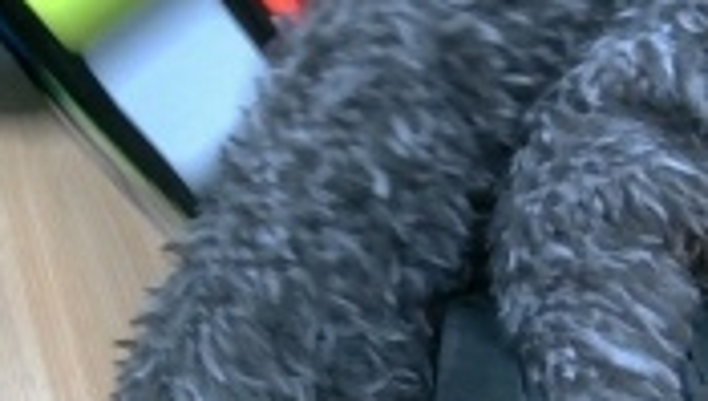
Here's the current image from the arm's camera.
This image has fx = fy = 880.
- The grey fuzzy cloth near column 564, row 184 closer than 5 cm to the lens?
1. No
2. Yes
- 1
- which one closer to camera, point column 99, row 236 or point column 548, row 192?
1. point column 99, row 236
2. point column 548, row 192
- 2
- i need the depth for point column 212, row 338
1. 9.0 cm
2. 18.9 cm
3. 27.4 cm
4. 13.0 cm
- 1
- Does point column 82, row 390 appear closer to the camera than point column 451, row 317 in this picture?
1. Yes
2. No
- 2
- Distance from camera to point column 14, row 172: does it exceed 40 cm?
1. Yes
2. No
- 2
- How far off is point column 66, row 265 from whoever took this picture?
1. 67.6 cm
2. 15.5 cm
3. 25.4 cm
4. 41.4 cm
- 3
